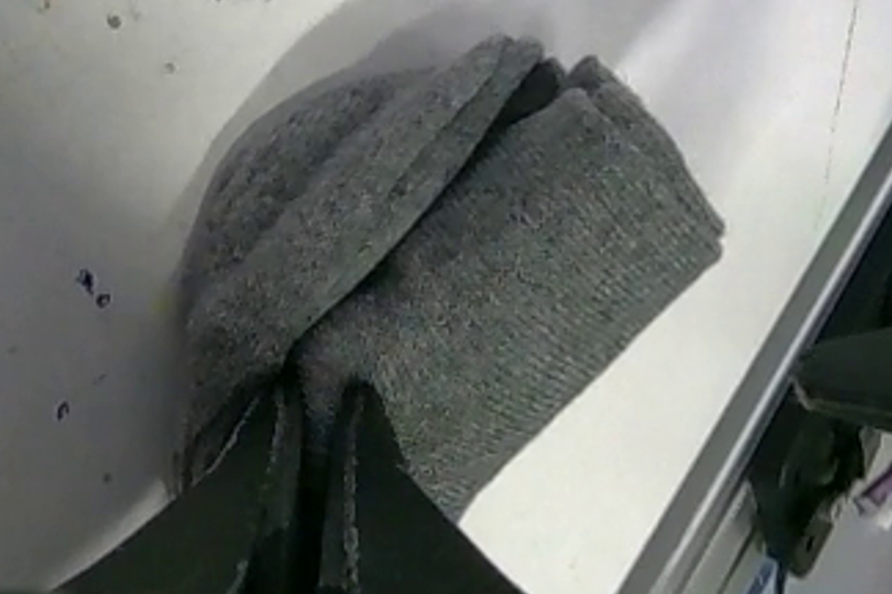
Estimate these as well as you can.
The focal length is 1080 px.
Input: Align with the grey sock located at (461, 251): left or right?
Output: right
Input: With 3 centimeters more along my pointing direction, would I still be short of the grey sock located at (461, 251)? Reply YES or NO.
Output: NO
